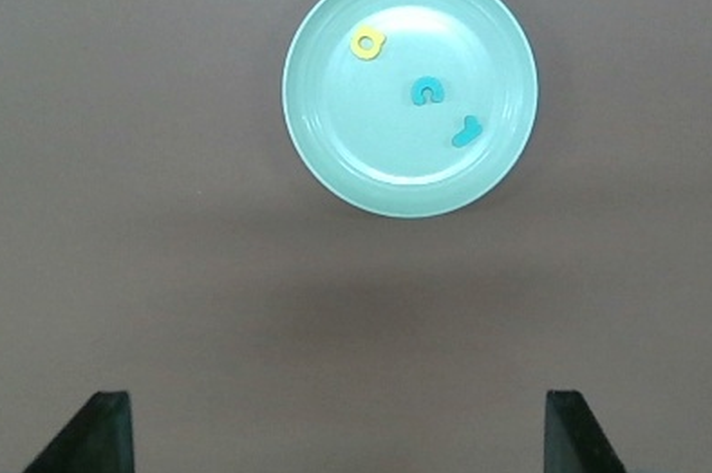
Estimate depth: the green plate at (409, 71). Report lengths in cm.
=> Approx. 55.8 centimeters
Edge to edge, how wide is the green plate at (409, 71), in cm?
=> Approx. 19.7 centimeters
